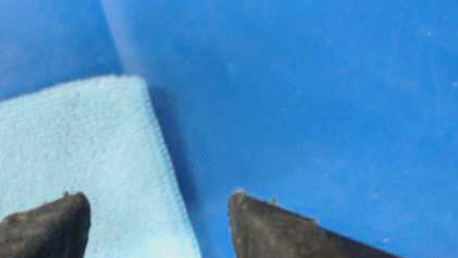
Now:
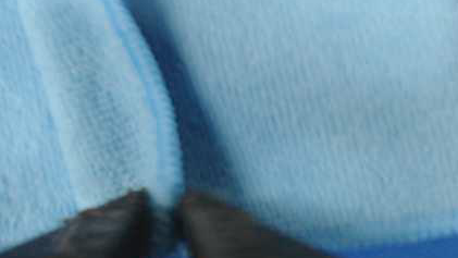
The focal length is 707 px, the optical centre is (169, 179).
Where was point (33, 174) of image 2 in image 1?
out of view
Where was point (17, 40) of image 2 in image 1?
out of view
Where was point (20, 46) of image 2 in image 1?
out of view
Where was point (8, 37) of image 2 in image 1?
out of view
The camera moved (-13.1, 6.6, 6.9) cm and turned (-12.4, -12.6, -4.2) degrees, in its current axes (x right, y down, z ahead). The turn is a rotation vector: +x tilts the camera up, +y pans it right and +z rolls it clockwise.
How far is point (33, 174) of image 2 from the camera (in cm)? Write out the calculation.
In image 1: out of view, so can't triangulate
Depth by eye ≈ 18.2 cm
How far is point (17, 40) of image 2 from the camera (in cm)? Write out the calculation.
In image 1: out of view, so can't triangulate
Depth by eye ≈ 18.3 cm
